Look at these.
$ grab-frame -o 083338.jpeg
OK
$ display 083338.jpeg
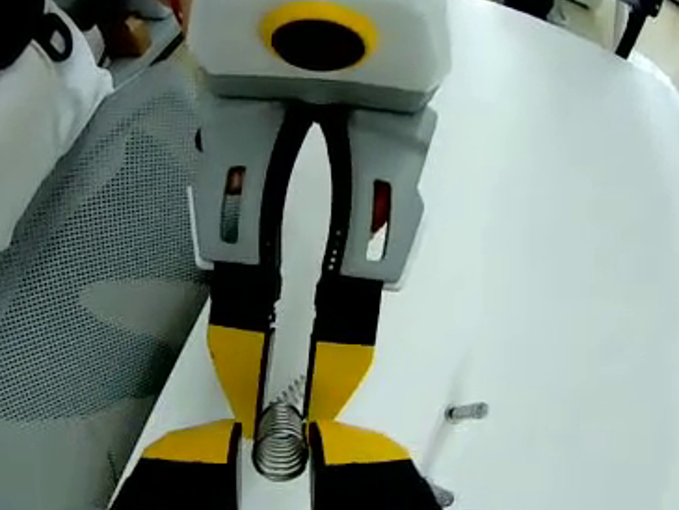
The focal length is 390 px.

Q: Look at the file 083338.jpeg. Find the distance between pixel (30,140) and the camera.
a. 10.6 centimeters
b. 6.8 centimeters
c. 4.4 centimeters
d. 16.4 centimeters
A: d.
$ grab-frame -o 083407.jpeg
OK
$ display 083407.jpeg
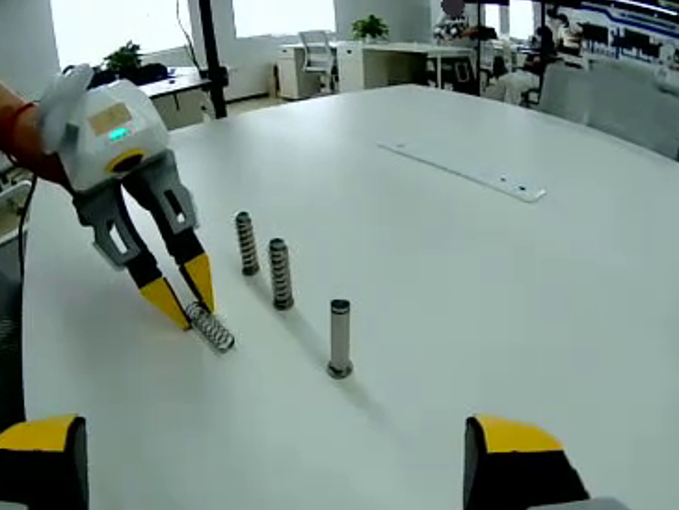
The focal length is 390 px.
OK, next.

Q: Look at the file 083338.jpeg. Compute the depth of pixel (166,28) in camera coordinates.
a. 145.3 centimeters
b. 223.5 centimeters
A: a.
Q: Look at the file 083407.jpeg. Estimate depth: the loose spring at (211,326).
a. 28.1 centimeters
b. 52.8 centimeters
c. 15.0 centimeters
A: a.
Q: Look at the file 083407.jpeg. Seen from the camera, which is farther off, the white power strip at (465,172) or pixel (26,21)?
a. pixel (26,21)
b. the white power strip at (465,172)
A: a.
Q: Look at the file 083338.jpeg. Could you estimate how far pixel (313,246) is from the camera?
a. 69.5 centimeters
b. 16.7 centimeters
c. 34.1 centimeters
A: c.
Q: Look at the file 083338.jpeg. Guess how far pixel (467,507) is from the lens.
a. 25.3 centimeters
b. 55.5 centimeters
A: a.
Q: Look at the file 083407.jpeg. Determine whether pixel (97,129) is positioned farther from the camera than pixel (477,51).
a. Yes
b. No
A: b.
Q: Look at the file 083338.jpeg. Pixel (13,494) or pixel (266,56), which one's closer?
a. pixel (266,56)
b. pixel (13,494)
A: a.
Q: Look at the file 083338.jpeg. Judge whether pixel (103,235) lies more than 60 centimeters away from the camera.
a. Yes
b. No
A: b.
